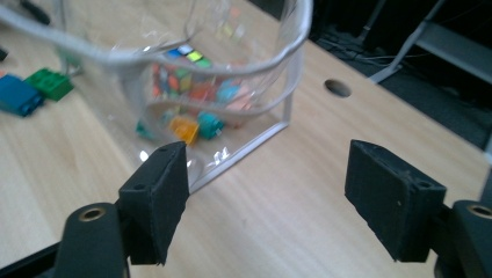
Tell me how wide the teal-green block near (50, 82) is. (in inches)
1.6 in
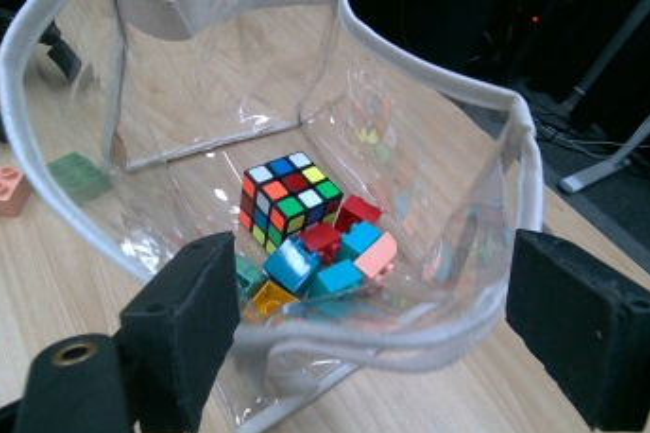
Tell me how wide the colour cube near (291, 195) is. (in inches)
3.2 in
